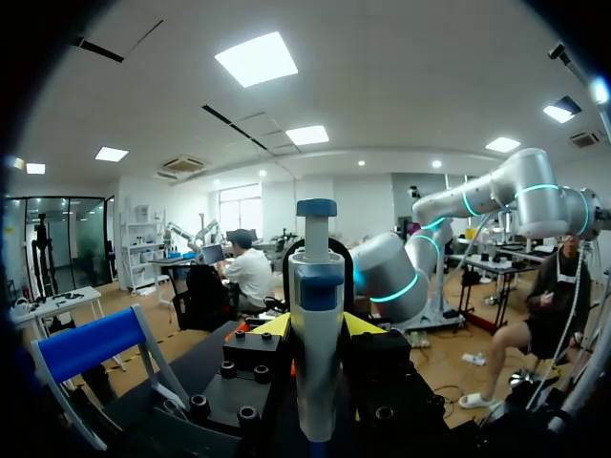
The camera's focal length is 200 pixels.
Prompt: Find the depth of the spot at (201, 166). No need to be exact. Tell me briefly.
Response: 3.7 metres from the camera.

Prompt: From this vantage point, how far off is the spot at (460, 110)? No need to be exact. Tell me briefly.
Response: 1.7 metres, roughly.

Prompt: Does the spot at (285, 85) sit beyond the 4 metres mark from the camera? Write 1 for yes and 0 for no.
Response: 0

